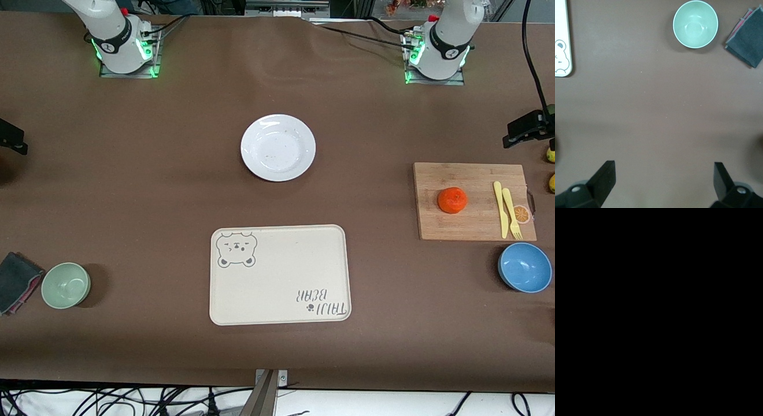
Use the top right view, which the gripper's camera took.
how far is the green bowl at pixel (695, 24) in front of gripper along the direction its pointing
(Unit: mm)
355
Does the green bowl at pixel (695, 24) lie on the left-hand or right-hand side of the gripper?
right
